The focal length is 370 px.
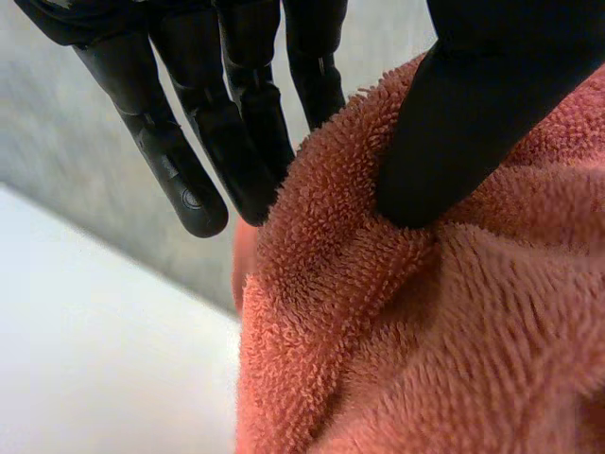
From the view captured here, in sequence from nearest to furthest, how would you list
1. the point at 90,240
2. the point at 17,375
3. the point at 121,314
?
the point at 17,375 < the point at 121,314 < the point at 90,240

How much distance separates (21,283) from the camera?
1.124 feet

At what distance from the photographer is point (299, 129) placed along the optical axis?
1.654 feet

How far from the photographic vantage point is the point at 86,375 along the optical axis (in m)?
0.317

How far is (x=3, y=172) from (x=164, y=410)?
33.7 cm

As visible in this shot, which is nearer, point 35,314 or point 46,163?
point 35,314

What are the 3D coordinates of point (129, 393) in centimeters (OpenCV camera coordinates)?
(-15.2, 14.3, 32.2)

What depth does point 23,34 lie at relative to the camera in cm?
40.9

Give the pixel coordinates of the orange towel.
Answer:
[425, 332]

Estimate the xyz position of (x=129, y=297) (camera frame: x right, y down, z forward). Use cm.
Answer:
(-18.7, 7.3, 39.9)

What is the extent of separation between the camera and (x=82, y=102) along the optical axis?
43.5 centimetres

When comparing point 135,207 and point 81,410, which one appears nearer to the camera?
point 81,410

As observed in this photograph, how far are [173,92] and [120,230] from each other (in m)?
0.186

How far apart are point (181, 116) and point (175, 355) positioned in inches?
11.21

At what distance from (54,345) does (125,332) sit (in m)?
0.059

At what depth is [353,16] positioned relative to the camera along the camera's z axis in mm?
494

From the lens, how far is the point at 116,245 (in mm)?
472

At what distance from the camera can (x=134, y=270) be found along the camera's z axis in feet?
1.477
